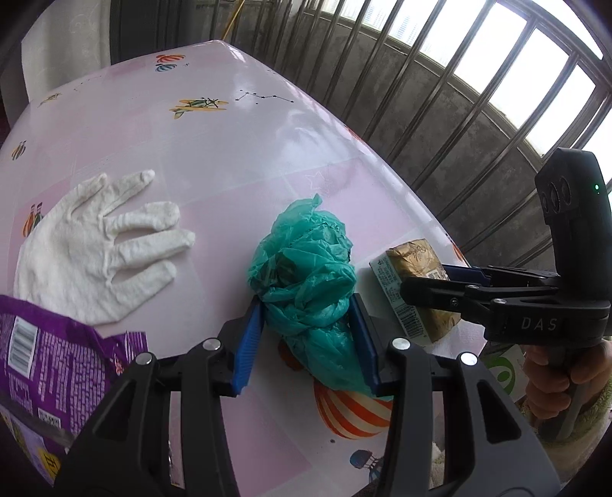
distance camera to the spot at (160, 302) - 120 millimetres
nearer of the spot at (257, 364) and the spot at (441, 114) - The spot at (257, 364)
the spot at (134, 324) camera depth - 107 millimetres
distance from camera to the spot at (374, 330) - 88 millimetres
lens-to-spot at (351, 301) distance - 112 millimetres
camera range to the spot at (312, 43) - 863 millimetres
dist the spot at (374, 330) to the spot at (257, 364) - 73 millimetres
